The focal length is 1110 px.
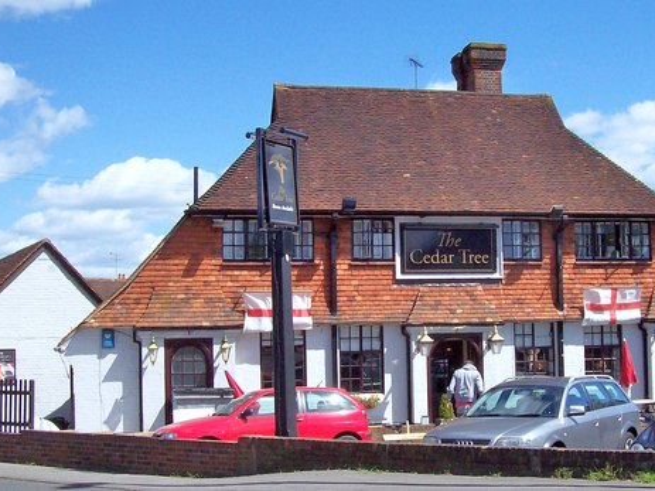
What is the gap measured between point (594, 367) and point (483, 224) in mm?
4613

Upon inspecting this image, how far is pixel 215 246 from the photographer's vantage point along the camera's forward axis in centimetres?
2628

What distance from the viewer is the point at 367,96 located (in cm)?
3022

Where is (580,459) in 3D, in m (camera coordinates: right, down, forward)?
(2.89, 2.44, 12.53)

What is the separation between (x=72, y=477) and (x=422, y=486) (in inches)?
250

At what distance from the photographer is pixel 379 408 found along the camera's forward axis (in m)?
26.3

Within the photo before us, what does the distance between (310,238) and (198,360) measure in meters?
3.93

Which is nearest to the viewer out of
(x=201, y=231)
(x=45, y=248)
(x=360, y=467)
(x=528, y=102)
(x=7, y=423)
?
(x=360, y=467)

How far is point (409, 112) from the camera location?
3009 centimetres

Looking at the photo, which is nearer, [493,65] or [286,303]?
[286,303]

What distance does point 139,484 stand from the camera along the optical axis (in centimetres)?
1496

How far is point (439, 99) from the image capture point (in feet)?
100

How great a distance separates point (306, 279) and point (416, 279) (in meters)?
2.73

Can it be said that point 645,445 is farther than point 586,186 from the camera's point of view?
No

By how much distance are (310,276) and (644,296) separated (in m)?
8.64

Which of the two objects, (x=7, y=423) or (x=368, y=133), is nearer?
(x=7, y=423)

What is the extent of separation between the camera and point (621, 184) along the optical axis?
29.0 meters

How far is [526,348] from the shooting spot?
27.5 m

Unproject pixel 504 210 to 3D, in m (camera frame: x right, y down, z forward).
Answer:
(4.36, -0.87, 27.16)

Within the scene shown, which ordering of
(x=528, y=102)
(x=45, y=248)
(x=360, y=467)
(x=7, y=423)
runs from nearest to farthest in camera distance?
(x=360, y=467), (x=7, y=423), (x=528, y=102), (x=45, y=248)

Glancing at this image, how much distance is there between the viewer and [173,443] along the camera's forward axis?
647 inches

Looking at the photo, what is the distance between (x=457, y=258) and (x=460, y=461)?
14.1 m

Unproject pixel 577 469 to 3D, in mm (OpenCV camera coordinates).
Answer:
(2855, 2549, 12534)
